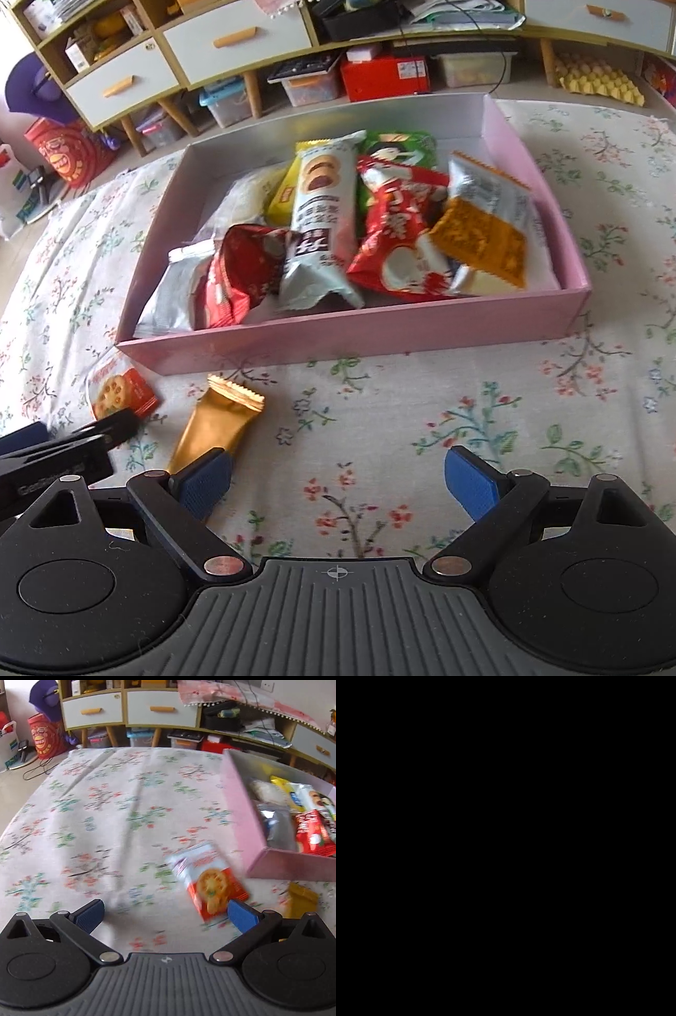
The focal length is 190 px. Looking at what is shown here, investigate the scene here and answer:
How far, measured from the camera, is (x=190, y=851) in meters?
0.153

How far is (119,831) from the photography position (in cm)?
16.5

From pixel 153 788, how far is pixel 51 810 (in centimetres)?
11.5

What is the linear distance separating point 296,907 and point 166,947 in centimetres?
10.1

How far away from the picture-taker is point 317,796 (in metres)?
0.161

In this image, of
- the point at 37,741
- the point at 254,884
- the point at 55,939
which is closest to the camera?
the point at 55,939

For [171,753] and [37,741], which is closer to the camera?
[171,753]

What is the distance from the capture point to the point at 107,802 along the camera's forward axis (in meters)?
0.189

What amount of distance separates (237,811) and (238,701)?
724 mm

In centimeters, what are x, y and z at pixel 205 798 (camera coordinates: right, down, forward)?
(4.0, -5.3, 19.9)

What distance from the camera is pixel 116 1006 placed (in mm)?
35

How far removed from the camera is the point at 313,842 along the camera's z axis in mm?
122

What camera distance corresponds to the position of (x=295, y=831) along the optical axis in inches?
5.29

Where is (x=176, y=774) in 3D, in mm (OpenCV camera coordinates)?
(11, -91, 227)

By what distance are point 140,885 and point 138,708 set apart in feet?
2.629

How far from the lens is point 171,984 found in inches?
1.79

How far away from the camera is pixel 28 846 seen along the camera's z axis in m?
0.150

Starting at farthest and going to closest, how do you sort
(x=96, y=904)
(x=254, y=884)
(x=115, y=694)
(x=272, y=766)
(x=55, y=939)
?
1. (x=115, y=694)
2. (x=272, y=766)
3. (x=254, y=884)
4. (x=96, y=904)
5. (x=55, y=939)

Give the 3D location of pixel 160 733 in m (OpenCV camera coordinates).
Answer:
(-0.033, -0.517, 0.756)

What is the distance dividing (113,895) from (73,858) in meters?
0.049

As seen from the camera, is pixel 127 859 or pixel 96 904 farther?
pixel 127 859

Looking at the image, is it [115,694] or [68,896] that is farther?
[115,694]

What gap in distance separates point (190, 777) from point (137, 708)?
0.671m
